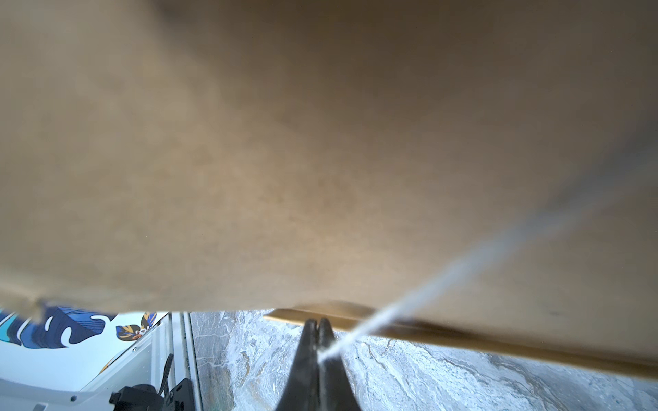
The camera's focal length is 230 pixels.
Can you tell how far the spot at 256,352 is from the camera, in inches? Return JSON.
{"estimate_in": 16.5}
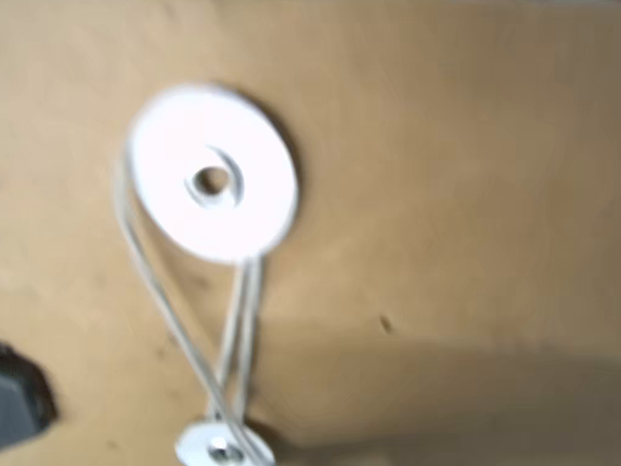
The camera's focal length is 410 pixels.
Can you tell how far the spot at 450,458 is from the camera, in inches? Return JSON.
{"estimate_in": 3.8}
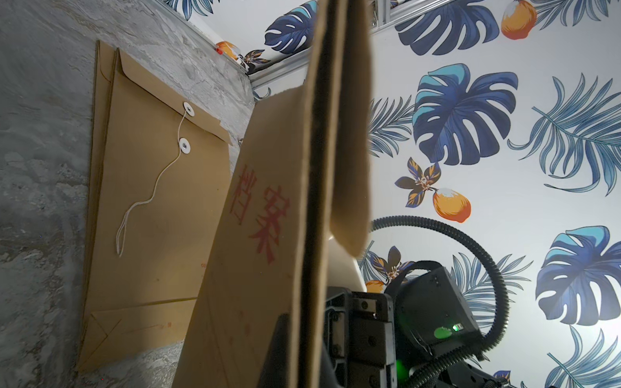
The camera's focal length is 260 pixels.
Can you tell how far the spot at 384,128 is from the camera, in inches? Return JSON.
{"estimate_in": 28.6}
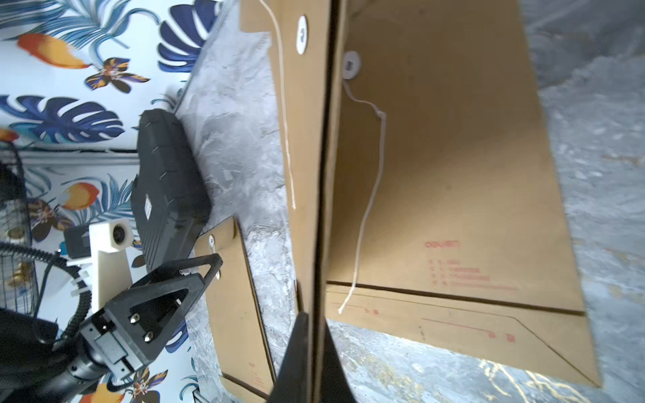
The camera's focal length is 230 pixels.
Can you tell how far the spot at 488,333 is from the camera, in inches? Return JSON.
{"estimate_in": 6.7}
